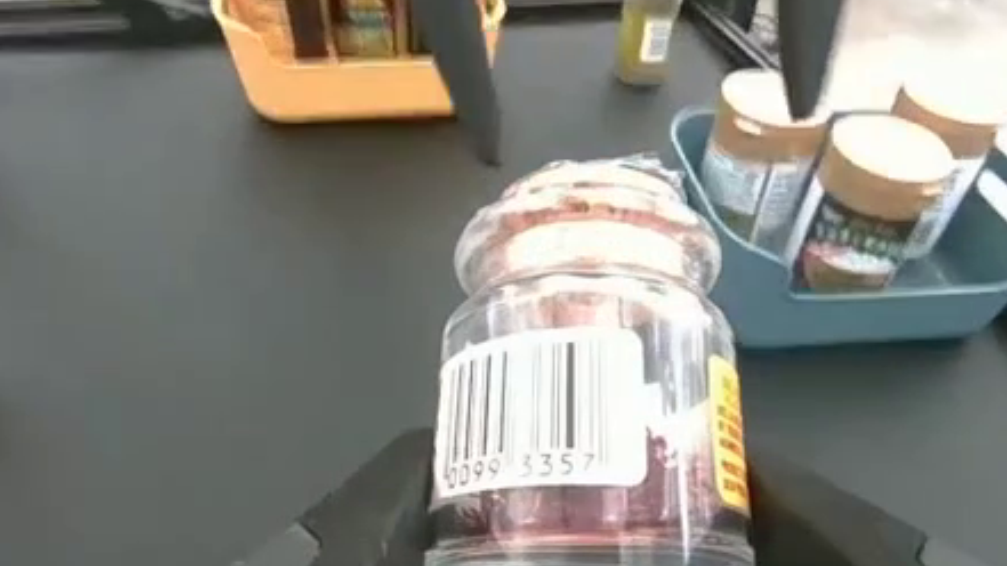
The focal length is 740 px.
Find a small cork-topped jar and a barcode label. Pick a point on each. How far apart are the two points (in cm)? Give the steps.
Small cork-topped jar: at (875, 188), depth ≈ 35.6 cm
Barcode label: at (540, 414), depth ≈ 8.6 cm
Offset in the image plane ≈ 18.6 cm
Depth offset = 35.6 − 8.6 = 27.0 cm
Straight-line distance = √(offset in the image plane² + depth offset²) = √(18.6² + 27.0²) = 32.8 cm
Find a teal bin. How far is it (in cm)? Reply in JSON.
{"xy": [930, 297], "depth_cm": 39.1}
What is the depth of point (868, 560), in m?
0.068
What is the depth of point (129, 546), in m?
0.310
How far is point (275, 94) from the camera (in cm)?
53.0
